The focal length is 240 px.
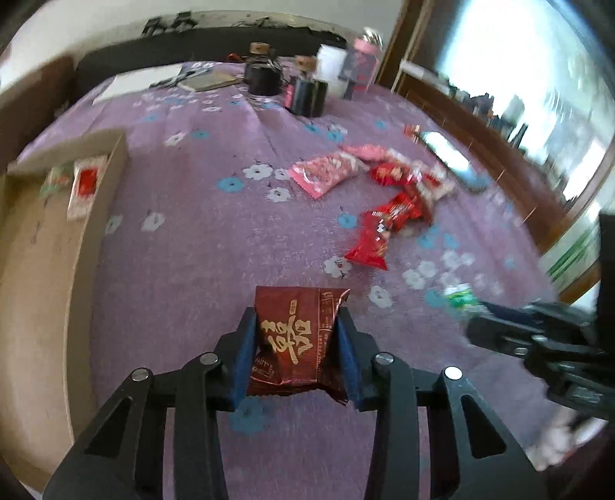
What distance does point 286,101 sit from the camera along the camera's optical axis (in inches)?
11.78

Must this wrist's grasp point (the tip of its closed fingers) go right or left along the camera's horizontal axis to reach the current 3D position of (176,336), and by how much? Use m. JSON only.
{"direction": "left", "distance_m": 0.067}

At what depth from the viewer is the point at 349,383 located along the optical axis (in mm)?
76

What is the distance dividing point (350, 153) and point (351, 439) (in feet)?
0.889

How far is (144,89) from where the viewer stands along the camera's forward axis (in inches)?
12.39

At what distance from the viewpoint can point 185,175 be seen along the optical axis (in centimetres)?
18.9

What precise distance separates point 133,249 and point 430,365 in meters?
0.224

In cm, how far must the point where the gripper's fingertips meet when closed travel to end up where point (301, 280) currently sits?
3.0

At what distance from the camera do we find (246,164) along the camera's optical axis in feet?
0.700

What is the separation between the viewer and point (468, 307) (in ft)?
0.376

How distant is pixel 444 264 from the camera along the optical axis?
0.195m

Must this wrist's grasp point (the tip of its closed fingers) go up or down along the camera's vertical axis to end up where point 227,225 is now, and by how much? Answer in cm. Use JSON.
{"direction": "up", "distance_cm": 5.4}

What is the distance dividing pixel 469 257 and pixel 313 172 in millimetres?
191

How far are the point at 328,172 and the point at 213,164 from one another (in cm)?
10.9

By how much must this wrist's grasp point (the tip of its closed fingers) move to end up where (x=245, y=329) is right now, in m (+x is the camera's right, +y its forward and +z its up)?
(-0.021, -0.036, 0.002)

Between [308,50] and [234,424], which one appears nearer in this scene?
[234,424]

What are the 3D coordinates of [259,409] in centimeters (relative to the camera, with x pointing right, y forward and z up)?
(-1.9, 10.3, -8.2)

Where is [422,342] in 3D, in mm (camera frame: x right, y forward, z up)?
(91, 144, -65)

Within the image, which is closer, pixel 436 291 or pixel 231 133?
pixel 436 291

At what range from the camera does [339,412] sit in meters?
0.108

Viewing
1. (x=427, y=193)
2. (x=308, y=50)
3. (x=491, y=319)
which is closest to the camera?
(x=491, y=319)

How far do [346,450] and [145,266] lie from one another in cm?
16.7

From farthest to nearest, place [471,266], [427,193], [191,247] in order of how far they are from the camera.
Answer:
[427,193], [471,266], [191,247]

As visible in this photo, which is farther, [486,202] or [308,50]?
[308,50]

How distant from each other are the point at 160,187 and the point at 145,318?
0.380ft

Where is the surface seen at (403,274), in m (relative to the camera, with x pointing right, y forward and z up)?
(0.086, 0.176, -0.018)

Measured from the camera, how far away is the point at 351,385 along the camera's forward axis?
7.3cm
